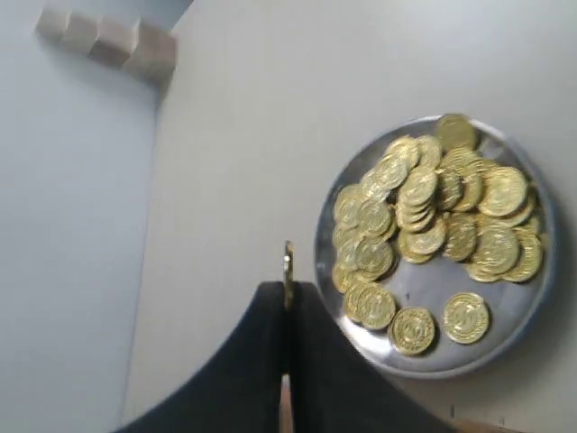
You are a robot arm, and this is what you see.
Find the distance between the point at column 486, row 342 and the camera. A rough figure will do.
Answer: 29cm
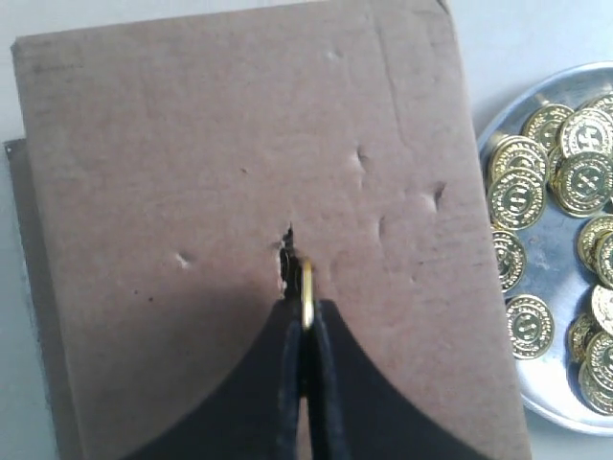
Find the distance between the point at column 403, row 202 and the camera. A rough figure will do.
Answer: 15cm
